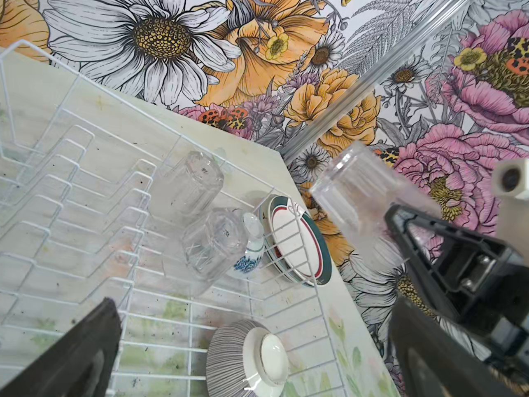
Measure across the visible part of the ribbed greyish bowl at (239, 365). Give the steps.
Real size ≈ 9.9 cm
Opposite edges: (206, 366), (289, 366)
Size in the image = 289 - 206 = 83 px
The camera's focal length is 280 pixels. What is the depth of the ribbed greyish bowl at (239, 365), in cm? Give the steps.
Depth = focal length × real size / size in the image = 280 × 9.9 / 83 = 33.4 cm
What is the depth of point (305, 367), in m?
0.464
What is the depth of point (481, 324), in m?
0.186
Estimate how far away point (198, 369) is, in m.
0.341
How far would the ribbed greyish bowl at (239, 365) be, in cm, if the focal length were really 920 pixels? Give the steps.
Depth = focal length × real size / size in the image = 920 × 9.9 / 83 = 109.7 cm
